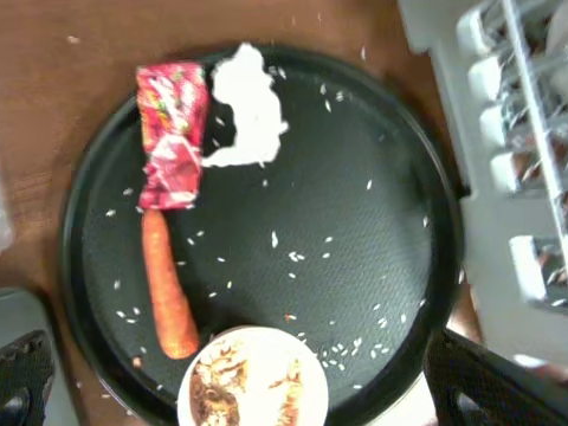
Is the white tissue within a 51 centimetres straight-line reach from the fingertips of the gripper? Return JSON.
Answer:
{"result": true}
in the photo, does the white tissue have to go down or up to get to the round black tray seen at 372,237? Return JSON.
Answer:
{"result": "down"}
Moving the round black tray seen at 372,237 toward the white tissue: is that a move to the left or to the right in this view? Return JSON.
Answer:
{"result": "left"}
Does a forward move of 18 centimetres take the gripper's fingertips past the round black tray seen at 372,237? Return JSON.
Answer:
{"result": false}
